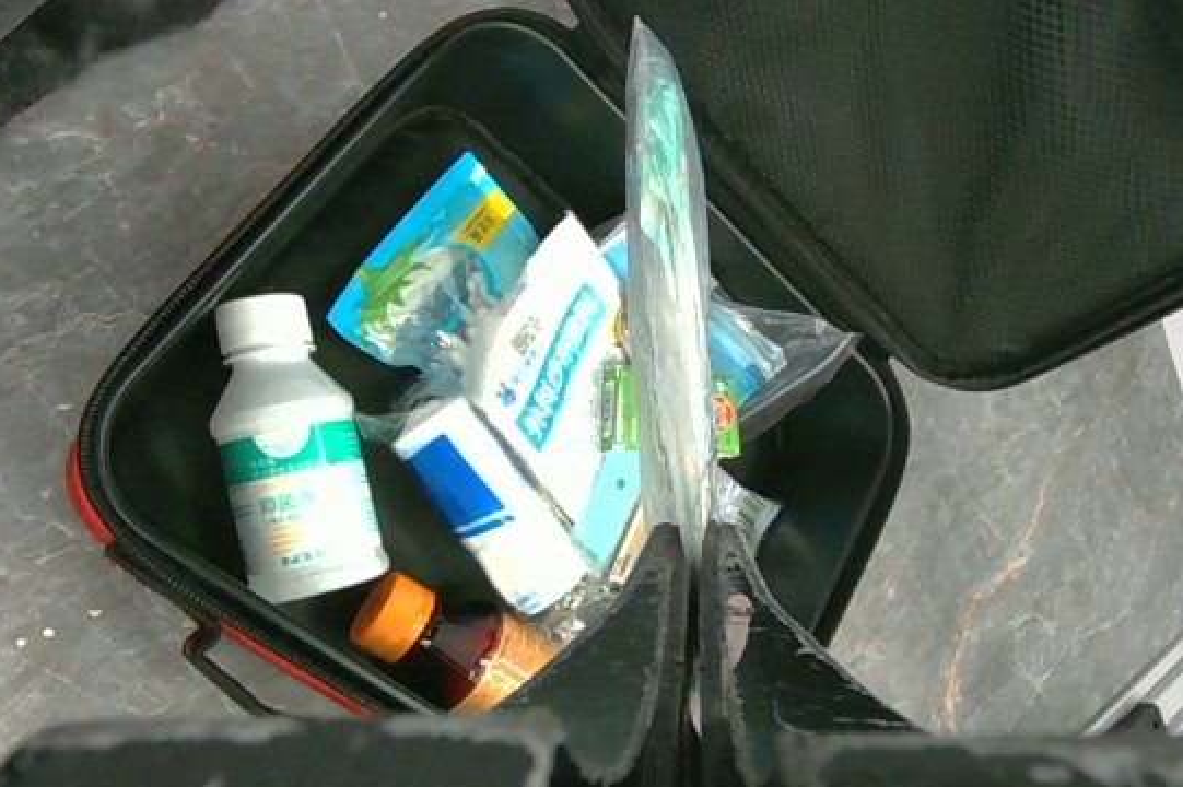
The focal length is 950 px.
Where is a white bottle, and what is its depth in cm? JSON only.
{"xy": [285, 429], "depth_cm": 30.2}
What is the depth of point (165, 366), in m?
0.296
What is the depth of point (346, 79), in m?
0.379
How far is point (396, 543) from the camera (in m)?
0.345
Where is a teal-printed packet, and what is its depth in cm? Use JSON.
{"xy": [438, 274], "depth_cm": 36.1}
